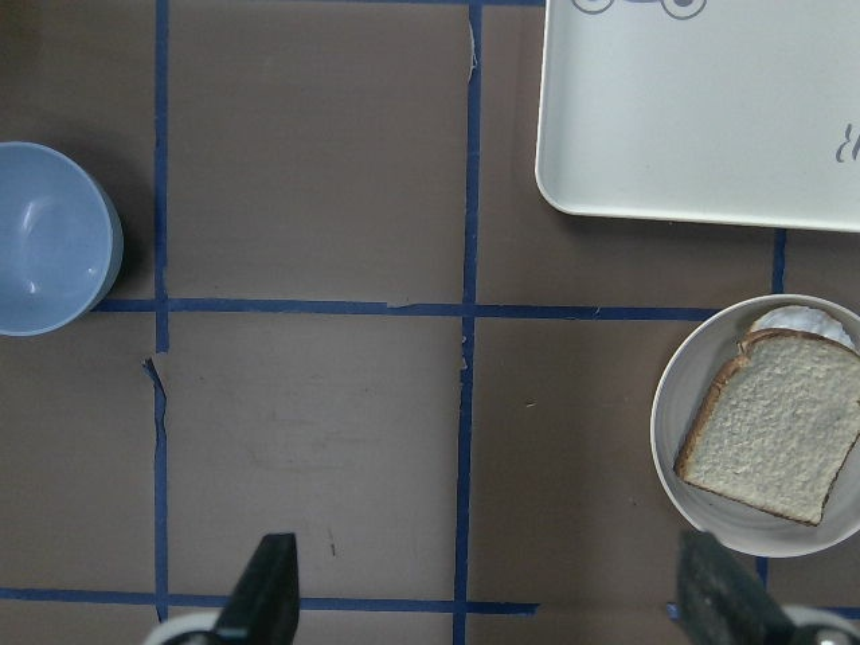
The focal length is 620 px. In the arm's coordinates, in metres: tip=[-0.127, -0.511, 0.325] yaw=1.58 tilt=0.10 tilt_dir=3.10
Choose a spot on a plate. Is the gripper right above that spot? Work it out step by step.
Plate: pixel (750, 531)
Where the gripper would land: (451, 393)
Gap right in the image ≈ 0.230 m
Gap up in the image ≈ -0.113 m
Image right, in the arm's axes = (cos(yaw), sin(yaw)) = (cos(1.58), sin(1.58)) = (-0.009, 1.000)
Image up, in the arm's axes = (-sin(yaw), cos(yaw)) = (-1.000, -0.009)
Move = gap right * image right + gap up * image up = 0.230 * (-0.009, 1.000) + (-0.113) * (-1.000, -0.009) = (0.111, 0.231) m
Target = tip + move = (-0.127, -0.511) + (0.111, 0.231) = (-0.016, -0.280) m
Distance to move = sqrt(0.111^2 + 0.231^2) = 0.256 m
Lined up (within 0.02 m)? 0.256 >= 0.02, so no
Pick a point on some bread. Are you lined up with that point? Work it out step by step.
Bread: pixel (774, 430)
Where the gripper would land: (451, 393)
Gap right in the image ≈ 0.236 m
Gap up in the image ≈ -0.029 m
Image right, in the arm's axes = (cos(yaw), sin(yaw)) = (cos(1.58), sin(1.58)) = (-0.009, 1.000)
Image up, in the arm's axes = (-sin(yaw), cos(yaw)) = (-1.000, -0.009)
Move = gap right * image right + gap up * image up = 0.236 * (-0.009, 1.000) + (-0.029) * (-1.000, -0.009) = (0.027, 0.236) m
Target = tip + move = (-0.127, -0.511) + (0.027, 0.236) = (-0.100, -0.275) m
Distance to move = sqrt(0.027^2 + 0.236^2) = 0.238 m
Lined up (within 0.02 m)? 0.238 >= 0.02, so no
